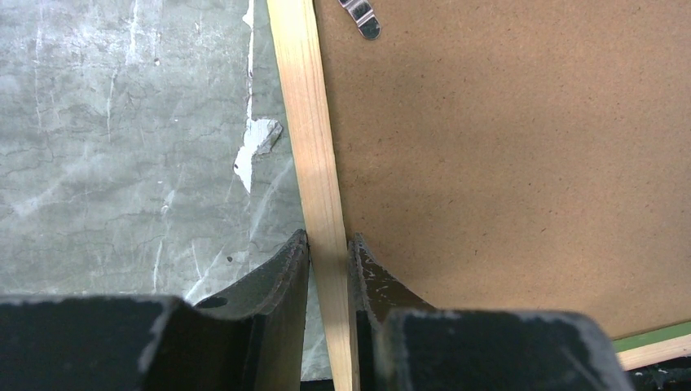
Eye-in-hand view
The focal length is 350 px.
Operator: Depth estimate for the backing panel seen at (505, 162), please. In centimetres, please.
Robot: 15
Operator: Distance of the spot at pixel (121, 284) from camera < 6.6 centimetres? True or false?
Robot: false
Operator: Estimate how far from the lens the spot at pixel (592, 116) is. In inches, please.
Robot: 6
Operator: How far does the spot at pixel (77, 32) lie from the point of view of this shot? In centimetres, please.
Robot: 12
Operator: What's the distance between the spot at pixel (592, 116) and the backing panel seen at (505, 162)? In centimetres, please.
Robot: 4
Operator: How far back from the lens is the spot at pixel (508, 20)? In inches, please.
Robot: 5
